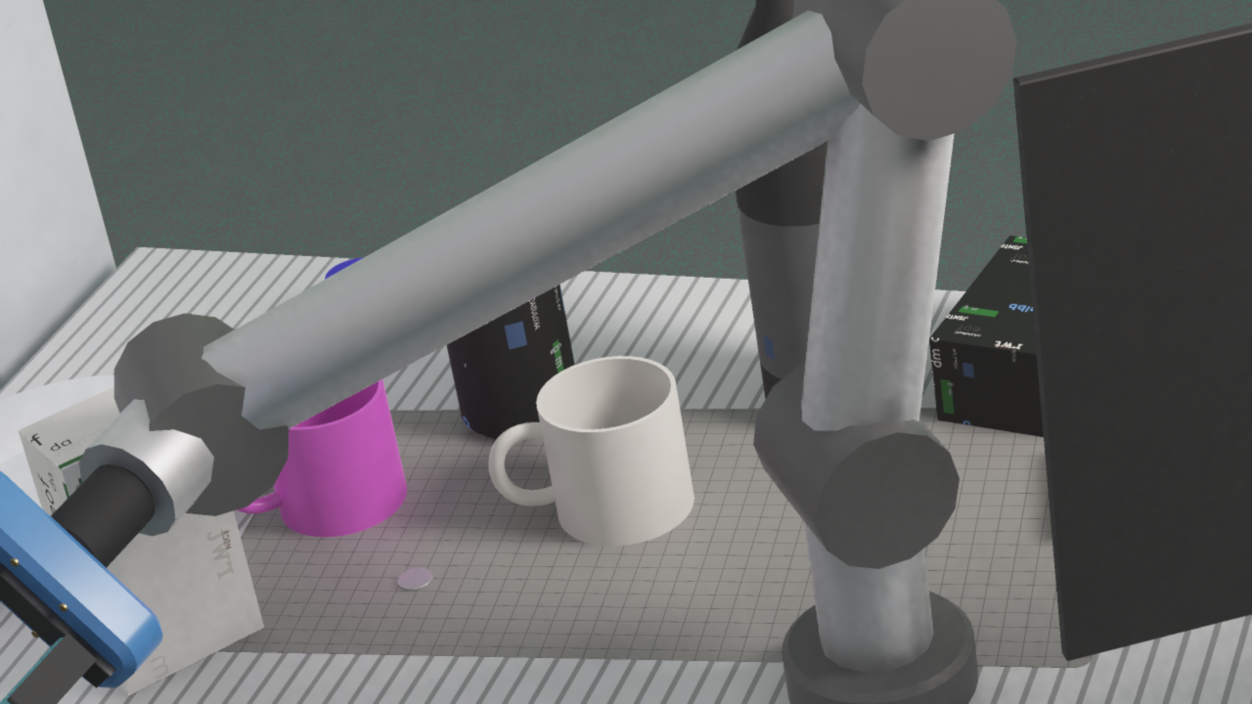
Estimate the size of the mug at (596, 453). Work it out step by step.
Real size ≈ 12.2 cm
Opposite edges: (489, 471), (684, 440)
Apparent size = √((684 − 489)² + (471 − 440)²) = 197 px
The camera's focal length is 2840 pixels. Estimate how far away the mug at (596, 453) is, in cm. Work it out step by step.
Distance from the camera = focal length × real size ÷ apparent size = 2840 × 12.2 ÷ 197 = 175.9 cm
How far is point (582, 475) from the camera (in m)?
1.731
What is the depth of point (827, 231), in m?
1.444
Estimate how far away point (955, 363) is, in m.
1.788
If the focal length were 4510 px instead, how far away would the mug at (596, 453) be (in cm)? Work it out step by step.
Distance from the camera = focal length × real size ÷ apparent size = 4510 × 12.2 ÷ 197 = 279.3 cm
